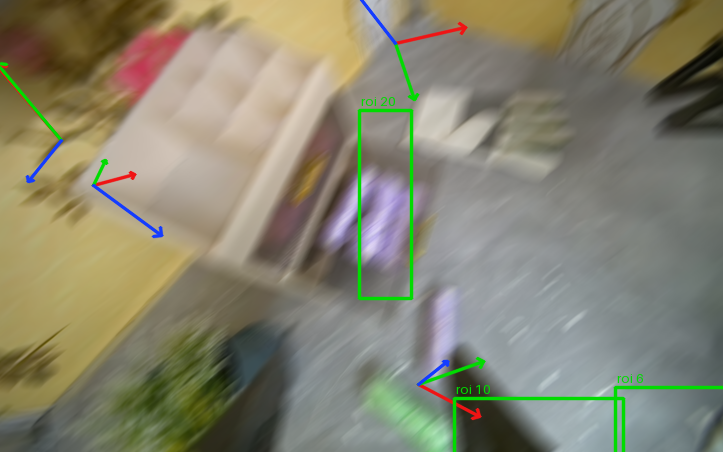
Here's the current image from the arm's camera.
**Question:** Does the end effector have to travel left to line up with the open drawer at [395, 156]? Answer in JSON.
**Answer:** {"value": false}

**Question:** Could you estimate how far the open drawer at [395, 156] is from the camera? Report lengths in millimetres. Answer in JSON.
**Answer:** {"value_mm": 321}

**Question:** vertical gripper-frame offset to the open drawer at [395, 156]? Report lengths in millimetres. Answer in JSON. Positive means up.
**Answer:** {"up_mm": 9}

